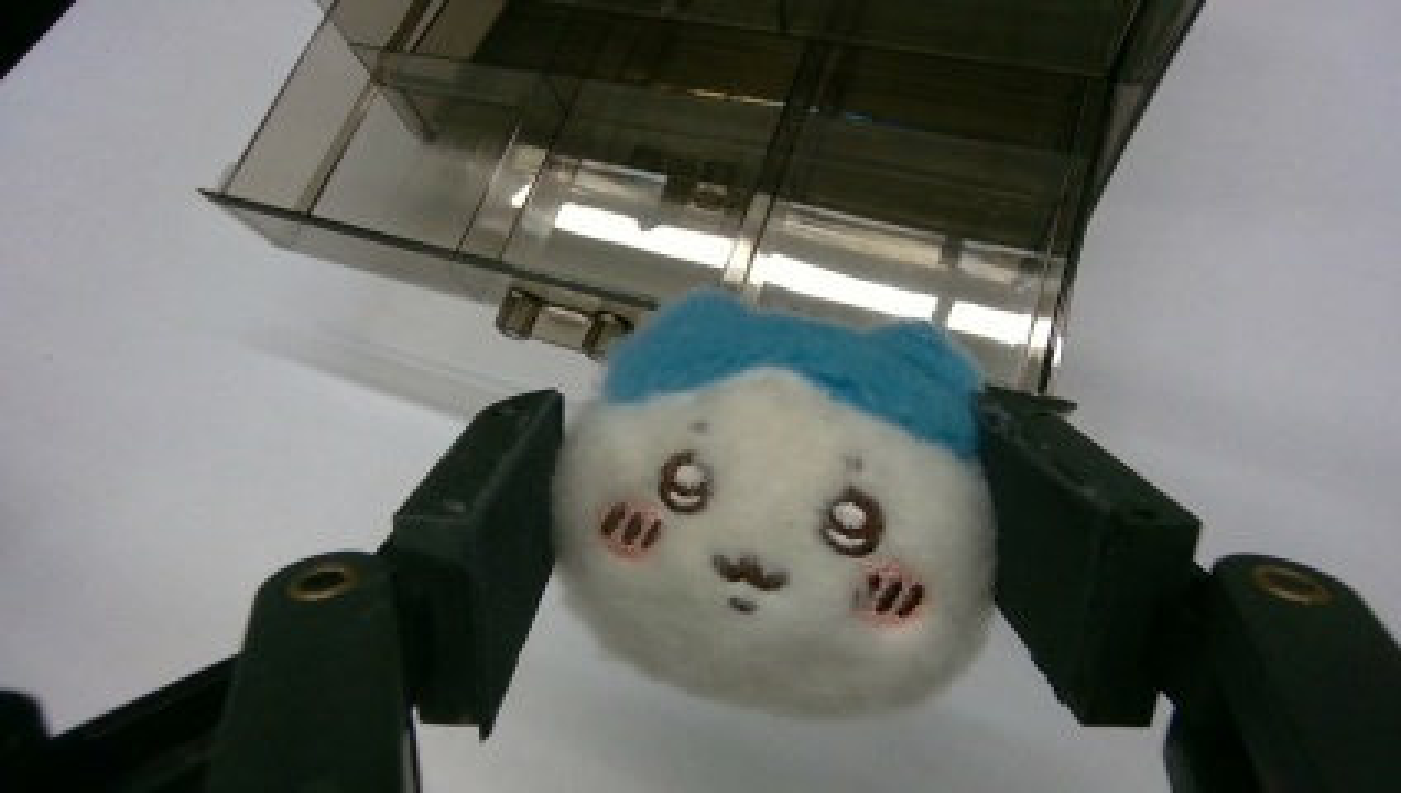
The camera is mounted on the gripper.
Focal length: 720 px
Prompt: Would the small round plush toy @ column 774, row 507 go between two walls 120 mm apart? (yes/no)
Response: Yes.

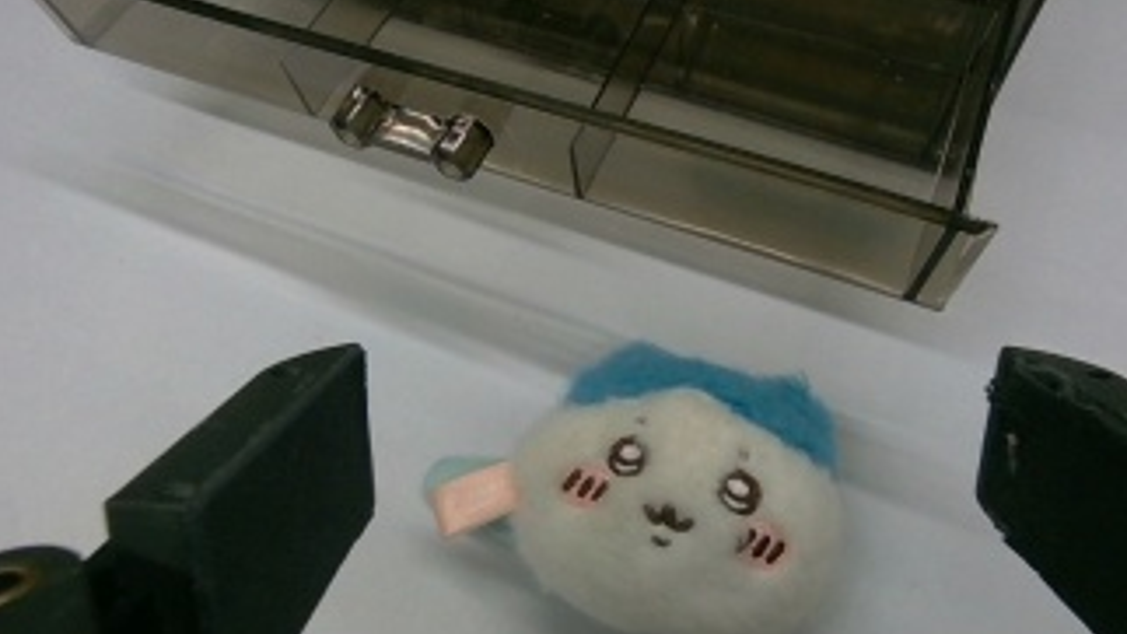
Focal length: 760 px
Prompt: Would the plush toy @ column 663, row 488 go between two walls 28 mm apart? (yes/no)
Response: No.

